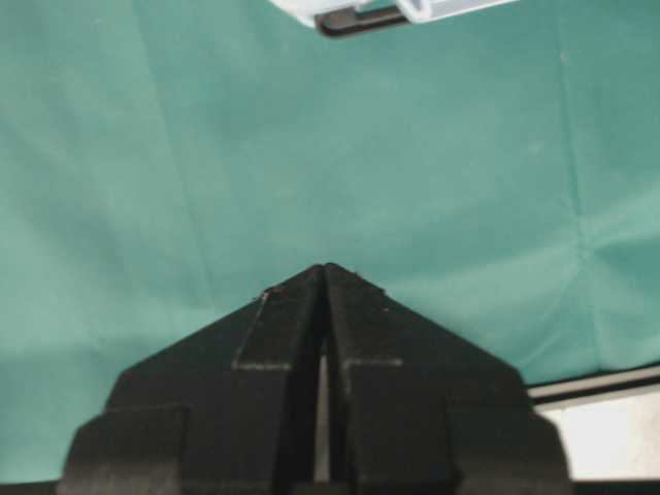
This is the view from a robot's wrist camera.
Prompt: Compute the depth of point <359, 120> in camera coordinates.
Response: About 0.418 m.

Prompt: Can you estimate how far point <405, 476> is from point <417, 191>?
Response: About 0.360 m.

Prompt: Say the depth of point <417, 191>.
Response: About 0.429 m.

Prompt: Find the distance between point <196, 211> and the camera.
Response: About 0.437 m.

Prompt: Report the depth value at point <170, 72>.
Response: About 0.413 m.

